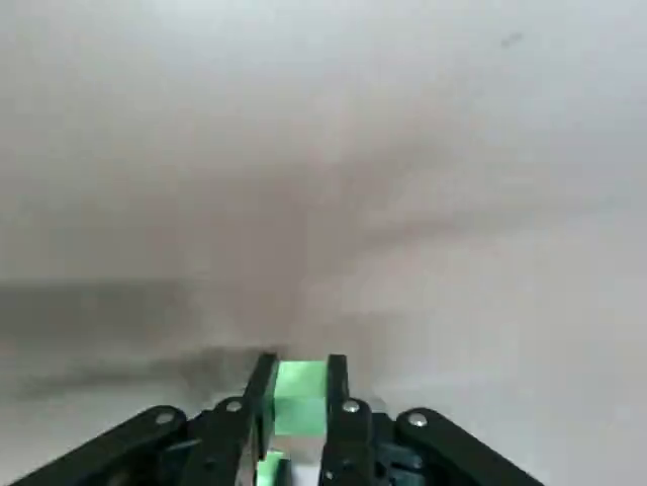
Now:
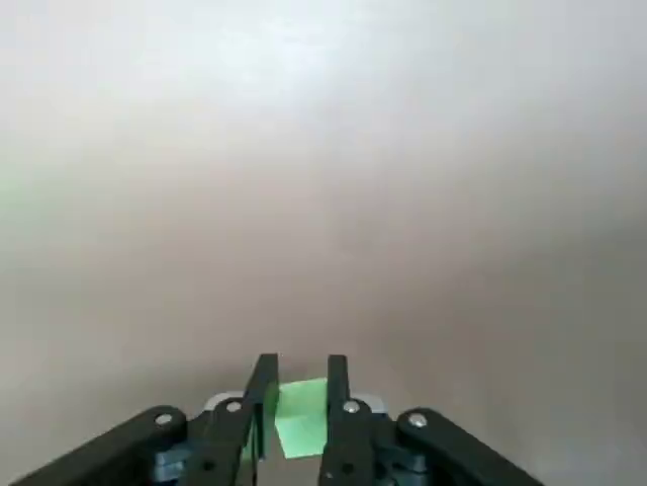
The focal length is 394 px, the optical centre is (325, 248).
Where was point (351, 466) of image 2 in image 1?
on the gripper
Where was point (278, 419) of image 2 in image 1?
moved
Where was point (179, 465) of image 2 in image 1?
on the gripper
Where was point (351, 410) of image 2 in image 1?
on the gripper
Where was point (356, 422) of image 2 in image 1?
on the gripper
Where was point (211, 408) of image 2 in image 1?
on the gripper
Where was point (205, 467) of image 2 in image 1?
on the gripper
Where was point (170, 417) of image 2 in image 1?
on the gripper
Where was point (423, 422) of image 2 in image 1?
on the gripper
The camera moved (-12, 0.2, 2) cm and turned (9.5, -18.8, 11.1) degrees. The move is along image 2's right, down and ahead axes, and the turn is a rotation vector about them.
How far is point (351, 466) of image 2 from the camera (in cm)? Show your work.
Match in image 1: it moves with the camera, so can't triangulate
Estimated depth ≈ 7.8 cm
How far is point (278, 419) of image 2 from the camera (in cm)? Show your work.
Match in image 1: it moved, so can't triangulate
Estimated depth ≈ 14.6 cm
